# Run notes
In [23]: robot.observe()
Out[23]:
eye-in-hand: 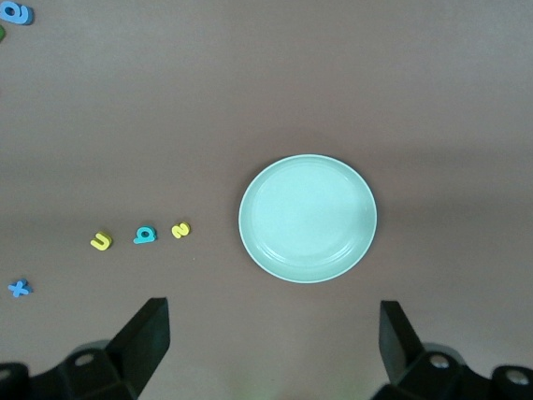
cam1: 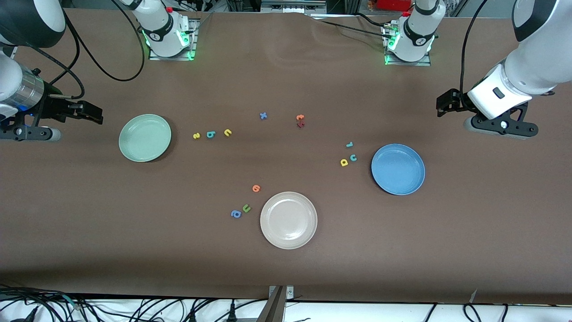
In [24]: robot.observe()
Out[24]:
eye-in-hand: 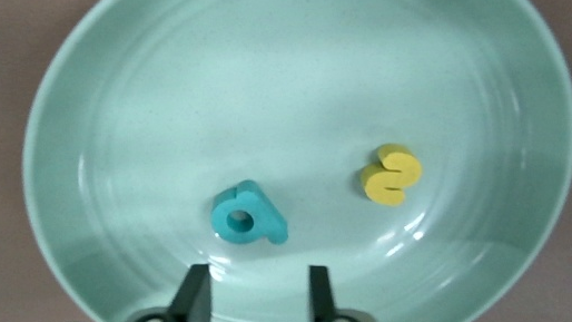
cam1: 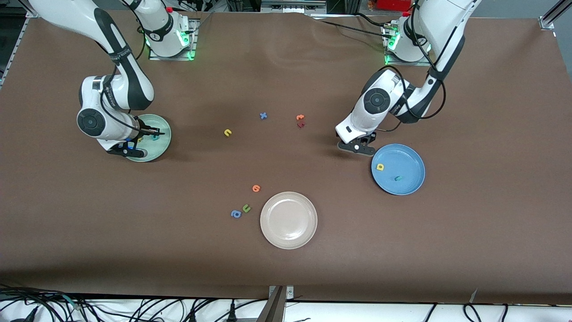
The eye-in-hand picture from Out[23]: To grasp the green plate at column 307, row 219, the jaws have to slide right.
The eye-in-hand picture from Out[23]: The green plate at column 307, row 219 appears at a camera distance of 54.3 cm.
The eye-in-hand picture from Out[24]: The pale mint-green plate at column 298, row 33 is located 9.7 cm from the end effector's fingertips.
